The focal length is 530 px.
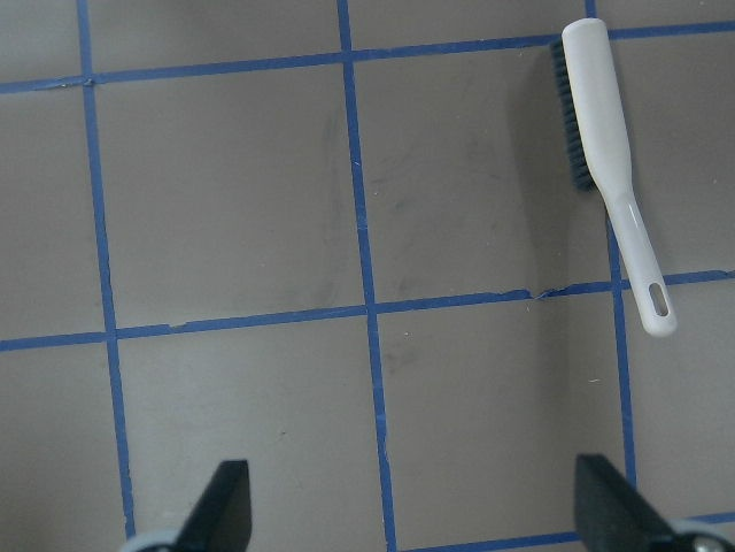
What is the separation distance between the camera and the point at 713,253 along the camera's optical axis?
0.52 meters

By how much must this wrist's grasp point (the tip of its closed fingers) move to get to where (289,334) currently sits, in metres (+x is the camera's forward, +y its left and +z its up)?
(0.347, 0.091, 0.001)

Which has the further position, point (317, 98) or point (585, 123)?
point (317, 98)

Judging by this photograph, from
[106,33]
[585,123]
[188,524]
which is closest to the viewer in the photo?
[188,524]

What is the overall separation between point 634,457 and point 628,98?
349 mm

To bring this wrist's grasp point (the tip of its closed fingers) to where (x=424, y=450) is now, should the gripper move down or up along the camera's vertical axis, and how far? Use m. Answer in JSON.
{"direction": "down", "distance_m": 0.111}

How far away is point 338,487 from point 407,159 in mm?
321

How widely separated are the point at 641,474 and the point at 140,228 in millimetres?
538

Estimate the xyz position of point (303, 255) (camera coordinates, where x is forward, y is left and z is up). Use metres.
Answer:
(0.505, 0.067, 0.016)

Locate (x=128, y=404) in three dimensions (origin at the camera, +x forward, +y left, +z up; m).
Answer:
(0.503, 0.234, -0.125)

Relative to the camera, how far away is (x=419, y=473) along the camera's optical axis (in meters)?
0.51

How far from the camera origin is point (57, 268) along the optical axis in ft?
1.63

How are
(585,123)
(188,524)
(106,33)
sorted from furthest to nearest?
(106,33)
(585,123)
(188,524)

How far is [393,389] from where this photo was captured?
1.674 ft

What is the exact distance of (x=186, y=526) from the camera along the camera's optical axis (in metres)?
0.11

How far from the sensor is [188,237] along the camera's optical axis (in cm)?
50.2

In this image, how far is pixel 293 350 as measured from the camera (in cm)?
50.7

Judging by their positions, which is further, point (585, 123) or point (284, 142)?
point (284, 142)

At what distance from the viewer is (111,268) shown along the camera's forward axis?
1.641ft

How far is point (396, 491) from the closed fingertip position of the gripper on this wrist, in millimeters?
383

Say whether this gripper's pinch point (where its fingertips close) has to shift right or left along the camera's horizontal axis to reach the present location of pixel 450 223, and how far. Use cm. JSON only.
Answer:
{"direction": "right", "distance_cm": 6.2}

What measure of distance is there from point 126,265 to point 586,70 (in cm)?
45.0

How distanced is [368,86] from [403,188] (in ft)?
0.33

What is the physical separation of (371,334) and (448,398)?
0.318 ft

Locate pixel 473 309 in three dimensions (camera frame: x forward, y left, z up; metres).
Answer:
(0.511, -0.096, -0.036)

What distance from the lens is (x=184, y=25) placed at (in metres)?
0.50

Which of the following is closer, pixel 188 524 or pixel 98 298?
pixel 188 524
